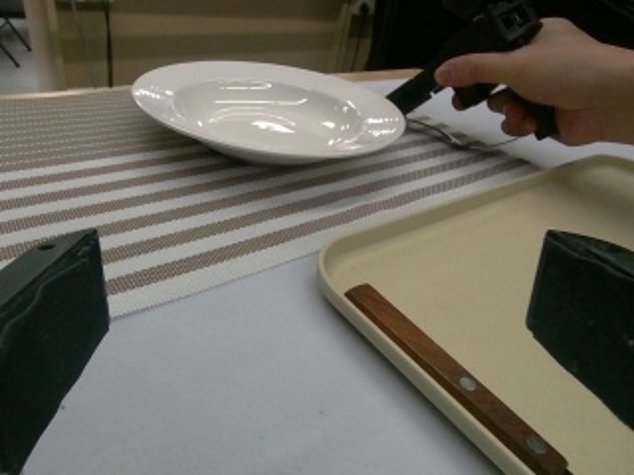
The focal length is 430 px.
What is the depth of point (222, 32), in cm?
163.3
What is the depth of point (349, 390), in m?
0.168
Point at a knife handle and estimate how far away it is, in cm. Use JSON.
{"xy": [444, 371], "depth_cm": 16.4}
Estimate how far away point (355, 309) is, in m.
0.185
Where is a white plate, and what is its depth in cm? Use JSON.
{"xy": [270, 113], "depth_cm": 39.5}
